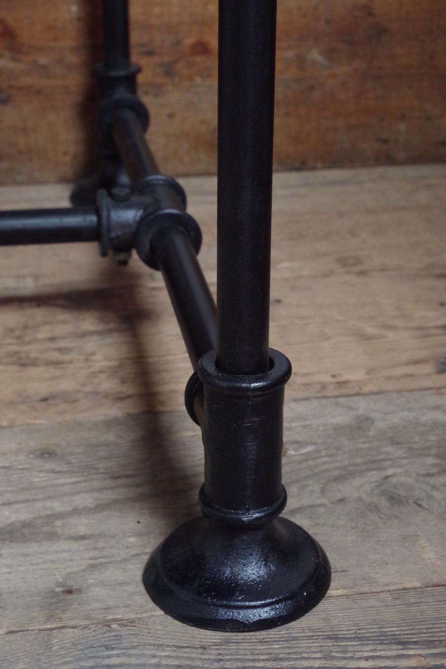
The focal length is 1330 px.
Query: Figure out the length of the flared base foot at [238, 575]. Use a full sentence.
Result: In the real world, the longest dimension of the flared base foot at [238, 575] is about 11.0 centimeters.
Query: If I'm looking through this camera, how far away is the flared base foot at [238, 575]? Use a full sentence.
Result: Seen from the camera, the flared base foot at [238, 575] lies at a depth of 77.2 centimeters.
